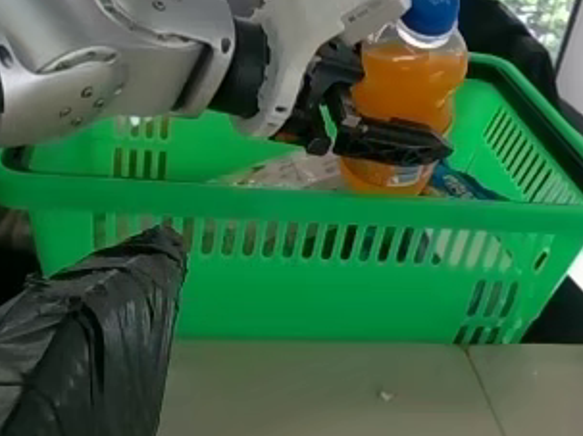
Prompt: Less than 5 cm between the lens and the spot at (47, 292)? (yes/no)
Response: No.

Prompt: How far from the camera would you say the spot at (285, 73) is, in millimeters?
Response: Approximately 359 mm.

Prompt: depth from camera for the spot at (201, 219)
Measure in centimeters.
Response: About 44.1 cm from the camera.

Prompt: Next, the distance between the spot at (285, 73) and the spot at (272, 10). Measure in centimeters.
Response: approx 3.3 cm

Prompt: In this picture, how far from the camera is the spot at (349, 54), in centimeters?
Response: 38.2 cm.

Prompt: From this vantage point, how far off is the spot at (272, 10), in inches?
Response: I'd say 14.4 in.

